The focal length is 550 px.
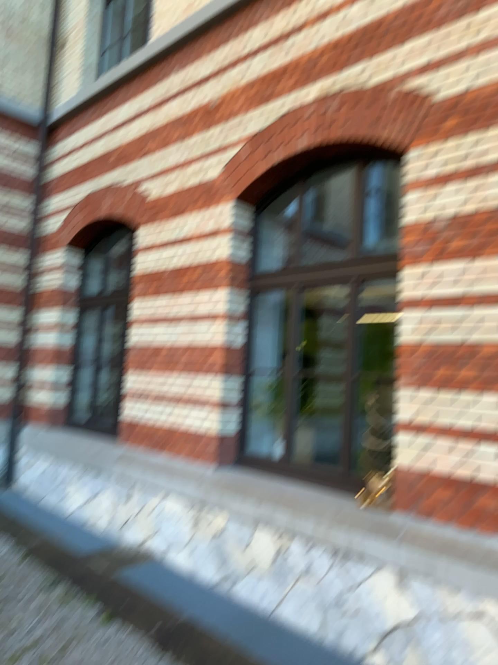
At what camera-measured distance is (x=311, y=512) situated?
3859 millimetres

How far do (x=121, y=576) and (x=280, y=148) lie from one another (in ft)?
11.9

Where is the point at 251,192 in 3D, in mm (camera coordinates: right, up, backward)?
(32, 1181, -4848)

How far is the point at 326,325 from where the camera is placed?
4.25m

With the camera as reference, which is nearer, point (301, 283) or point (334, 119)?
point (334, 119)

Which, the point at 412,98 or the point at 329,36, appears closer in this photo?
the point at 412,98

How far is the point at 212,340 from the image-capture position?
193 inches

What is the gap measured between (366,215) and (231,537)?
2.66m

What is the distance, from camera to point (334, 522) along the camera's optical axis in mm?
3660

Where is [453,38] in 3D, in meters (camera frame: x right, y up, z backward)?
(1.32, 1.84, -3.50)

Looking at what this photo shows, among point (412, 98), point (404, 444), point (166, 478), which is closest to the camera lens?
point (404, 444)

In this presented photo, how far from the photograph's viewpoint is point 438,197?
345 centimetres

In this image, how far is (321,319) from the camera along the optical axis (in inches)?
170

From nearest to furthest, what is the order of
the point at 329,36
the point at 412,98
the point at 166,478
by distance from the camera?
the point at 412,98 → the point at 329,36 → the point at 166,478

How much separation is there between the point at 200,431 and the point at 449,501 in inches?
90.9

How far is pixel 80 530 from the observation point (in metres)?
4.69

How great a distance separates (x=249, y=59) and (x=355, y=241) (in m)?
2.05

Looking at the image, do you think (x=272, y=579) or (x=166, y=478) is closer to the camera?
(x=272, y=579)

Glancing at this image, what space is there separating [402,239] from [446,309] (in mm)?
550

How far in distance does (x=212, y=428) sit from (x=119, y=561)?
50.7 inches

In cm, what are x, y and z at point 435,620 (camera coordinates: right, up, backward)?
(106, -166, -307)

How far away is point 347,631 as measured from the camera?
11.0 ft

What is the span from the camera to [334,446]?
165 inches
